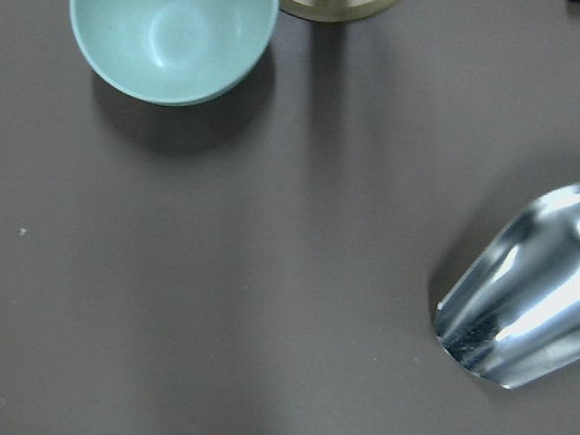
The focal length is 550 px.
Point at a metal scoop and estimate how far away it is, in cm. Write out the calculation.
Position in the image: (523, 314)
Edge pixels: (519, 214), (519, 385)
Apparent size = 385 - 214 = 171 px
True size: about 11.0 cm
Depth = focal length * true size / apparent size = 550 * 11.0 / 171 = 35.4 cm
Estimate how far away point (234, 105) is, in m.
0.40
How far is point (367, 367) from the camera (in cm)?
37.8
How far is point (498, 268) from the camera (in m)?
0.35
